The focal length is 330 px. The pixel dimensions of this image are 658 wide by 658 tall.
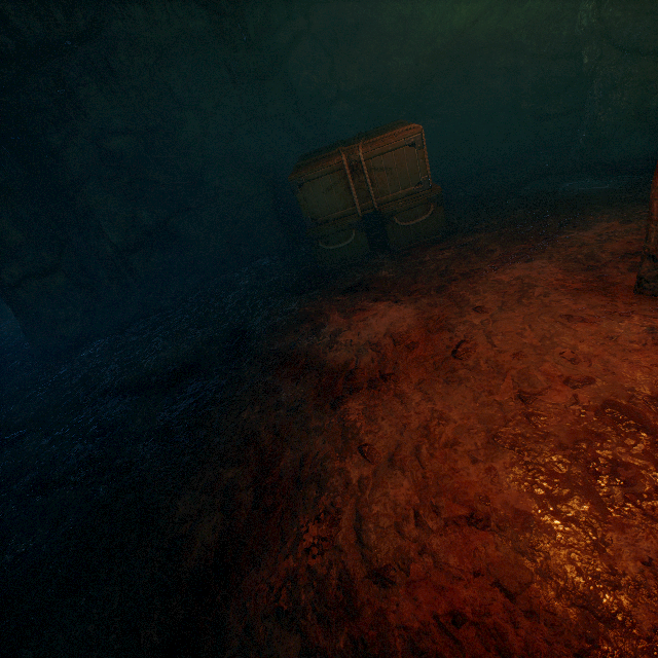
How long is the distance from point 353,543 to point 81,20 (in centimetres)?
793

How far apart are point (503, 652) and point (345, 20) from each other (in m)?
9.81

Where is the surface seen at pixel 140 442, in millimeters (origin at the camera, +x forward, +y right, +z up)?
(3818, -2190, -1319)

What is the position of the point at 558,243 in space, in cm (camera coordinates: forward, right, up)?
(427, 298, 112)

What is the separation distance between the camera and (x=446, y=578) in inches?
74.7

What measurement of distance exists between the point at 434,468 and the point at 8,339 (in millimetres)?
13219

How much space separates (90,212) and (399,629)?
834cm

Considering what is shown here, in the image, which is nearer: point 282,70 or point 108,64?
point 108,64

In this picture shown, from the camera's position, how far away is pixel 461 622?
1735 mm

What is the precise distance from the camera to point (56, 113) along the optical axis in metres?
6.15

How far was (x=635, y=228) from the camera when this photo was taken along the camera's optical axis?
398cm

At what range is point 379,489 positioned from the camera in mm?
2377

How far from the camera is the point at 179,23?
606 centimetres

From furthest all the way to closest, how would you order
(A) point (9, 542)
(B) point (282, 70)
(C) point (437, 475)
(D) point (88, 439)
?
1. (B) point (282, 70)
2. (D) point (88, 439)
3. (A) point (9, 542)
4. (C) point (437, 475)

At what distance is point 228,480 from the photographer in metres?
2.96

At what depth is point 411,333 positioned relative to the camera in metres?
3.81

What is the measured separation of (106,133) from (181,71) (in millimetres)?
2049

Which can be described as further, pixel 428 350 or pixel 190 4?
pixel 190 4

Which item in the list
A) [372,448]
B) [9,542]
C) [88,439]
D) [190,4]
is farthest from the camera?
[190,4]

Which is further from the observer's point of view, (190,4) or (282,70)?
(282,70)

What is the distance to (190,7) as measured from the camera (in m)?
5.88

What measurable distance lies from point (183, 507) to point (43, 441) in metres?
3.26

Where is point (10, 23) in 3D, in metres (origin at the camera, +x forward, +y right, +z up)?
(4.73, -4.57, 4.39)
